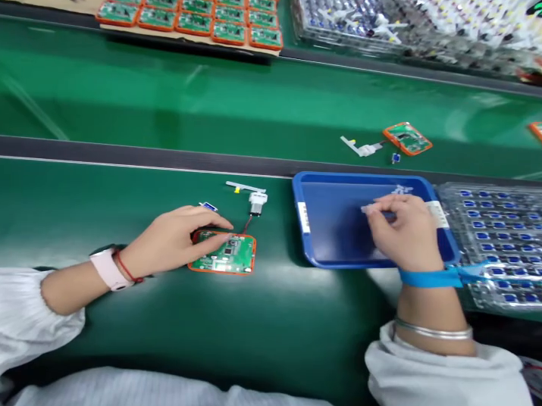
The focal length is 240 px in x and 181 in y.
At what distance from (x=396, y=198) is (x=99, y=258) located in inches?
14.04

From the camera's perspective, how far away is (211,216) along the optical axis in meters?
0.249

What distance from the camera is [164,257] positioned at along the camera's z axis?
0.211 meters

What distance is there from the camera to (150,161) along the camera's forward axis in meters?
0.280

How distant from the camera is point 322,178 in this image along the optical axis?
0.360 meters

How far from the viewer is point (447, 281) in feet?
0.923

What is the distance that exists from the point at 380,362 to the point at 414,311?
7.8cm

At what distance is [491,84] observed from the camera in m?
0.697

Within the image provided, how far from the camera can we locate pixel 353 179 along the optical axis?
1.241 ft

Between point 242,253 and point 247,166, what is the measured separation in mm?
154

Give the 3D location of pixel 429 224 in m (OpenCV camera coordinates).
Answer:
(0.164, 0.030, 0.297)

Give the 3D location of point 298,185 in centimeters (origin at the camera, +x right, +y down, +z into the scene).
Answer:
(3.2, -3.1, 33.1)

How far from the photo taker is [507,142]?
5.180 ft

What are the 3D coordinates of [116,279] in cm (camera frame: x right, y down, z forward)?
(-13.8, 9.1, 18.7)

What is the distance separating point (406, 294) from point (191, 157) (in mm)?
326

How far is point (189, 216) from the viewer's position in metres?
0.233
